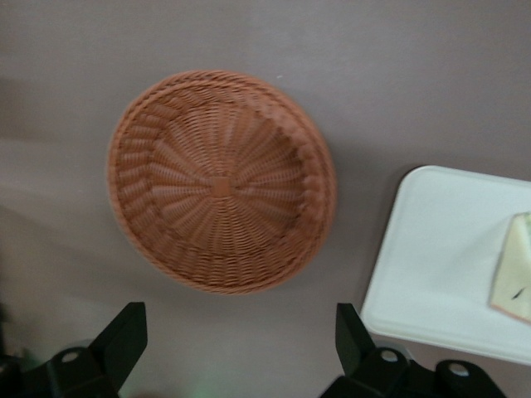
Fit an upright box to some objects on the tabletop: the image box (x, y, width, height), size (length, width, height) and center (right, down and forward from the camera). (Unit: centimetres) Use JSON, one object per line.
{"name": "brown wicker basket", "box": [108, 70, 228, 224], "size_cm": [28.0, 28.0, 6.1], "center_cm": [-5.6, -1.5, 42.6]}

